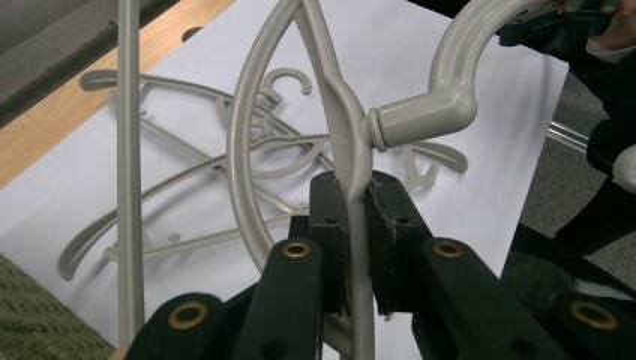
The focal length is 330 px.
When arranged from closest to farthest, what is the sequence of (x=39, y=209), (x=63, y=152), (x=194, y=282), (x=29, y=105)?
(x=194, y=282)
(x=39, y=209)
(x=63, y=152)
(x=29, y=105)

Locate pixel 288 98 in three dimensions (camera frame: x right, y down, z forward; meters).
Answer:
(-0.039, -0.107, 0.427)

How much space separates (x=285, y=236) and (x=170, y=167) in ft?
0.51

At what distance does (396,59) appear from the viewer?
472 millimetres

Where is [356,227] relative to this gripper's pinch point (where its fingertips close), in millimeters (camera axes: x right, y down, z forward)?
(2, 6, -18)

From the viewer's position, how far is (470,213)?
0.36 meters

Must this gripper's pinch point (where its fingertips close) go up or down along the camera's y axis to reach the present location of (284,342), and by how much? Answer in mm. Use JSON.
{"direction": "down", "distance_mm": 17}

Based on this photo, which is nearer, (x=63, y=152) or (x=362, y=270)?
(x=362, y=270)

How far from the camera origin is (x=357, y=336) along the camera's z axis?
0.09 m

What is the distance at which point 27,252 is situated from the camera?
1.042 feet

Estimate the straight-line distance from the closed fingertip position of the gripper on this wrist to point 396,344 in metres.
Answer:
0.24

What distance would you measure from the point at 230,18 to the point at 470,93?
49.8 cm

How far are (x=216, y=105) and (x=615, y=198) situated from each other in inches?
21.52

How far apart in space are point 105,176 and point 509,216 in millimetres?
454

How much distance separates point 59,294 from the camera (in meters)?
0.30

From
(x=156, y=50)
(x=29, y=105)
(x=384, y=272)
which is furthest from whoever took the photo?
(x=29, y=105)

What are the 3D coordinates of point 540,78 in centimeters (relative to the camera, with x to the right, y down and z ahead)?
(32.0, -14.6, 46.4)

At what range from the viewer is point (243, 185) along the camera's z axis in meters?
0.10

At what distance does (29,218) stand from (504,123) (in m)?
0.56

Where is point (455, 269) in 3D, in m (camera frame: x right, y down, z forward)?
(0.027, 0.017, 0.064)

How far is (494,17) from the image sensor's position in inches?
3.51

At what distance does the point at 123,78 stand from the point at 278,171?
25.3cm

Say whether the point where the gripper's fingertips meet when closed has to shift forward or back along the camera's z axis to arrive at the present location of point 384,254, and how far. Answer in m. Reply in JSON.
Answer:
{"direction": "back", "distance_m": 0.035}

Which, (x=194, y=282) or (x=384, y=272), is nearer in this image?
(x=384, y=272)

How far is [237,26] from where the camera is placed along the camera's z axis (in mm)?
486

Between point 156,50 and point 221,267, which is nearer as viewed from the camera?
point 221,267

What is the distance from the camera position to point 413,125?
0.09m
